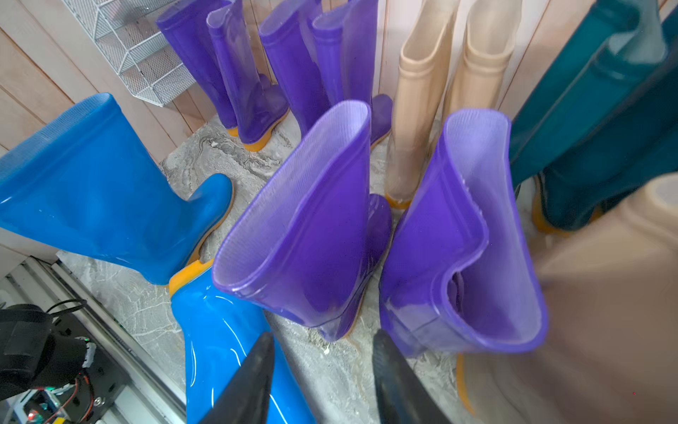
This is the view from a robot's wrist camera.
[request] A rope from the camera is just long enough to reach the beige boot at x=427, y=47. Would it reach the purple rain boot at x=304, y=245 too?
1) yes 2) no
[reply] 1)
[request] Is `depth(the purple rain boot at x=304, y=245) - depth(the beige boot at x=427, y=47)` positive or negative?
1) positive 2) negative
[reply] 2)
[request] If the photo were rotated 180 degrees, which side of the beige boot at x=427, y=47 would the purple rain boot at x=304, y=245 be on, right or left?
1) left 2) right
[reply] 2)
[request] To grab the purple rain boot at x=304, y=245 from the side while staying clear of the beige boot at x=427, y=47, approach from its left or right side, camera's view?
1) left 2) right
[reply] 1)
